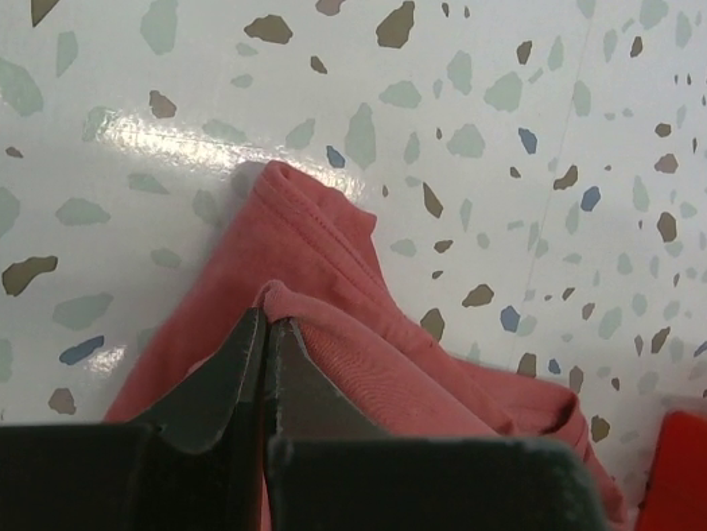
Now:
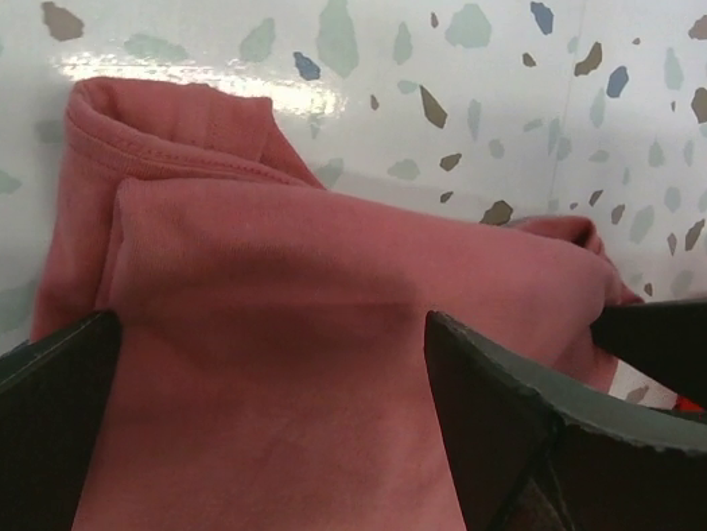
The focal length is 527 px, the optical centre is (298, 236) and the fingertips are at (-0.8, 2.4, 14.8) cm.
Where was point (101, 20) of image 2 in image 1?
[189, 107]
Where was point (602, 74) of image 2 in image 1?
[577, 191]
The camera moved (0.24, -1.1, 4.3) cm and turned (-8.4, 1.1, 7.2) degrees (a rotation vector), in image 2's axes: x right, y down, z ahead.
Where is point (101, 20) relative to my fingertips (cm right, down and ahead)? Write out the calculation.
Same point in image 1: (189, 107)
Lens distortion: small
Corrected for the turn = (189, 107) rotated by (8.4, -1.1, -7.2) degrees = (152, 37)
Shift in x = 152 − 101 = 51 px
Pixels from centre = 152 − 298 = -146 px
Depth = (focal length × move right − pixels from centre × move ahead) ÷ shift = (527 × 0.24 − (-146) × 4.3) ÷ 51 = (126.48 − (-627.8)) ÷ 51 = 754.28 ÷ 51 = 14.8 cm
Right of the camera = (x − centre x) × depth ÷ focal length = (101 − 298) × 14.8 ÷ 527 = -5.5 cm
Down from the camera = (y − centre y) × depth ÷ focal length = (20 − 236) × 14.8 ÷ 527 = -6.1 cm
From the fingertips = (right, down, depth) − fingertips = (-5.5, -6.1, 14.8) − (-0.8, 2.4, 14.8) = (-4.7, -8.5, 0.0) cm
Would the fingertips close on that exact spot? no
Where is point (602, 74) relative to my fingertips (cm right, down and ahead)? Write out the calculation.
Same point in image 1: (577, 191)
Lens distortion: small
Corrected for the turn = (577, 191) rotated by (8.4, -1.1, -7.2) degrees = (559, 78)
Shift in x = 559 − 602 = -43 px
Pixels from centre = 559 − 298 = 261 px
Depth = (focal length × move right − pixels from centre × move ahead) ÷ shift = (527 × 0.24 − 261 × 4.3) ÷ (-43) = (126.48 − 1122.3) ÷ (-43) = -995.82 ÷ (-43) = 23.2 cm
Right of the camera ≈ 13.6 cm
Down from the camera ≈ -7.2 cm
From the fingertips = (right, down, depth) − fingertips = (13.6, -7.2, 23.2) − (-0.8, 2.4, 14.8) = (14.4, -9.6, 8.4) cm
Would the fingertips close on that exact spot? no
